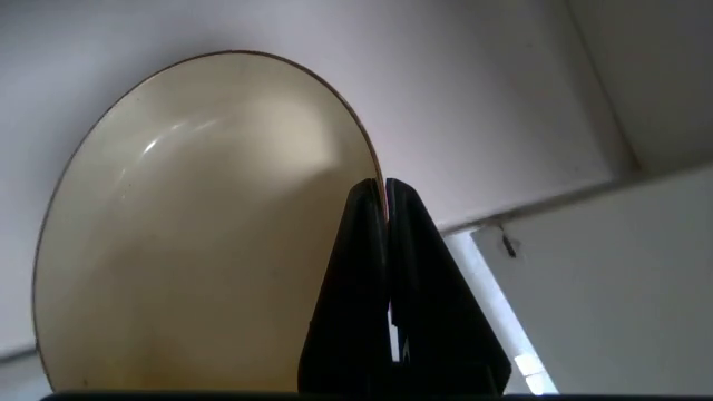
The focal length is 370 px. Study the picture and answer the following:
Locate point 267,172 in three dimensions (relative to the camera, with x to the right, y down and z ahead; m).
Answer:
(-0.041, -0.014, 0.175)

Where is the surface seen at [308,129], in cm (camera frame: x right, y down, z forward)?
(-2.1, -3.3, 16.8)

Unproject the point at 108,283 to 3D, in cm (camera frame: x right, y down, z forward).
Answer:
(-11.4, 3.9, 16.9)

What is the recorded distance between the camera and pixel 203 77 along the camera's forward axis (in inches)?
6.66

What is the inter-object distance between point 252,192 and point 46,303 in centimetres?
9.8

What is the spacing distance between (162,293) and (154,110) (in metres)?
0.09

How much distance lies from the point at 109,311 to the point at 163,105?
0.10 m

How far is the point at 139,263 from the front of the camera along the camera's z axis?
0.575 feet

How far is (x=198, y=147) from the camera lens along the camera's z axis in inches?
7.24

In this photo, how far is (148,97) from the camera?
174 millimetres

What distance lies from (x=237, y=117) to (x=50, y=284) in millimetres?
110

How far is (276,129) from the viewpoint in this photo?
175mm

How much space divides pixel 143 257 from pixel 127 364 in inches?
1.88

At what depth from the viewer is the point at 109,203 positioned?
0.586 ft

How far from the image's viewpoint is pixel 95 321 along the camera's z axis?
16.1cm

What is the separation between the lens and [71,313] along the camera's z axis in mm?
158

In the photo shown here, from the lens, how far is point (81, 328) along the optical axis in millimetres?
158

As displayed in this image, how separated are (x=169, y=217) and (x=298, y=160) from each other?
72 mm
